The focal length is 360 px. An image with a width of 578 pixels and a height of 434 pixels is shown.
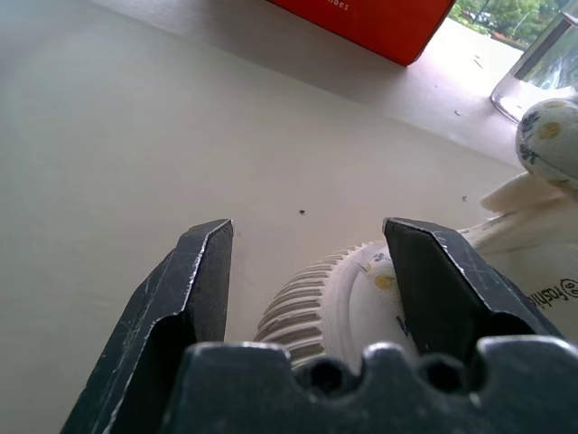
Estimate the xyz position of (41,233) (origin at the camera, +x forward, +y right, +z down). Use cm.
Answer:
(10.2, -7.0, 0.5)

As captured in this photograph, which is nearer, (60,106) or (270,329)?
(270,329)

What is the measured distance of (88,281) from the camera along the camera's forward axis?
0.315 ft

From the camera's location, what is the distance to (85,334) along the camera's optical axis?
8.6 centimetres

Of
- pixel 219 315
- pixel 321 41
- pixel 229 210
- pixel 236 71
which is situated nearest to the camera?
pixel 219 315

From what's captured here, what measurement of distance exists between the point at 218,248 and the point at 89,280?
3.7 centimetres

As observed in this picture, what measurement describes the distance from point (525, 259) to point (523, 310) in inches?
1.49

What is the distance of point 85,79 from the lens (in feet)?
0.50

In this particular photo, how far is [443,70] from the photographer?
1.209 feet

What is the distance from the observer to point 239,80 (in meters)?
0.20

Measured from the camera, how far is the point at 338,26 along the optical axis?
0.985ft

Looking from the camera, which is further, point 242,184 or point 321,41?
point 321,41

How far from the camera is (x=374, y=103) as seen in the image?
0.825 ft

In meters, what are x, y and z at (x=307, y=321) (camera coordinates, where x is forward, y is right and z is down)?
(0.093, 0.006, 0.027)

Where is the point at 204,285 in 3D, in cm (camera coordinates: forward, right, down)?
(7.2, -1.6, 1.4)

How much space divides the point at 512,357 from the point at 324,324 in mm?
43

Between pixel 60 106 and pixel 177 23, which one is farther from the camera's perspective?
pixel 177 23

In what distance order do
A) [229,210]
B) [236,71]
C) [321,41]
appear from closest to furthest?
[229,210]
[236,71]
[321,41]

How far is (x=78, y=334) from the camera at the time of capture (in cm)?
8.6

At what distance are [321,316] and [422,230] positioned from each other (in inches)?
1.30

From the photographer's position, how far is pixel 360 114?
0.757 ft

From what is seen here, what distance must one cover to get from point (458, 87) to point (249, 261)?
33.1cm

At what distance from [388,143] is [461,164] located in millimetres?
59
